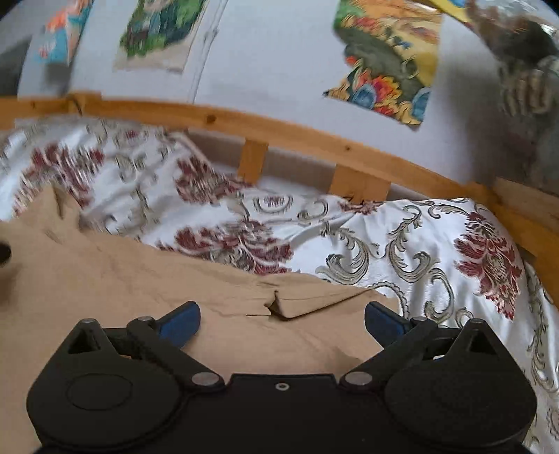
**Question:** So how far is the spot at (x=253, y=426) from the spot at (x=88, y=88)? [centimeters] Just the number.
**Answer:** 91.4

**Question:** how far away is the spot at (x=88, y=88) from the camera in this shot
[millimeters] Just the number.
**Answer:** 525

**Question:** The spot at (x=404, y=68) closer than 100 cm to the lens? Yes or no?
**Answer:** yes

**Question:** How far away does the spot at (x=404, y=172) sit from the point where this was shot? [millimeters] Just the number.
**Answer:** 475

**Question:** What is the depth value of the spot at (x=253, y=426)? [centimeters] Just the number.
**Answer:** 4.1

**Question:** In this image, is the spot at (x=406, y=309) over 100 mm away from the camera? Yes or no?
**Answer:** yes

